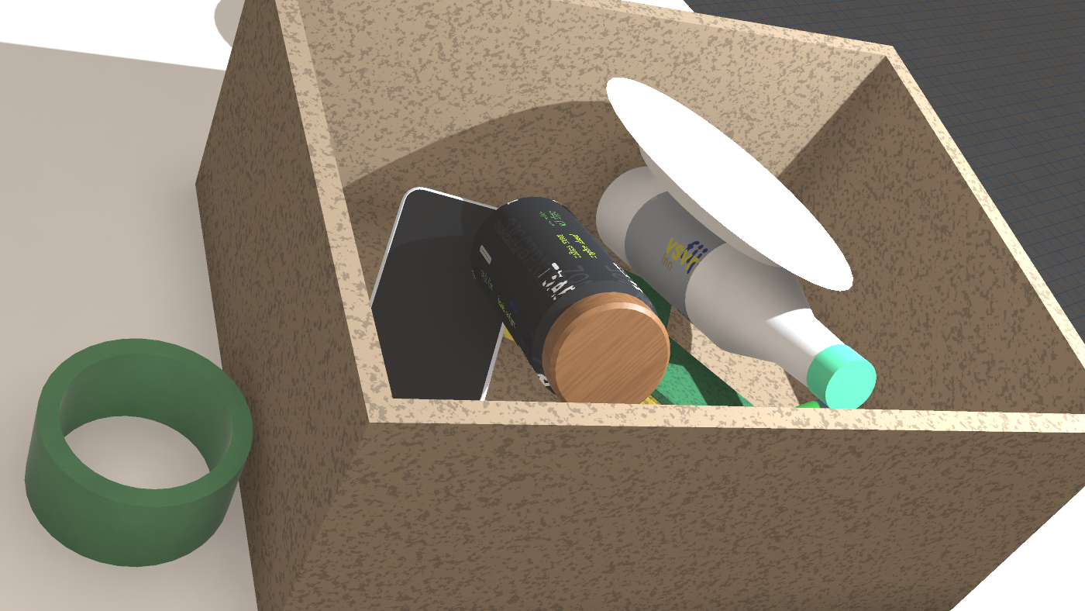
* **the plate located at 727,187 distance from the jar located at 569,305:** 21.3 centimeters
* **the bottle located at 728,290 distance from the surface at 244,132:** 26.6 centimeters
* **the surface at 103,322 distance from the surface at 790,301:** 35.7 centimeters
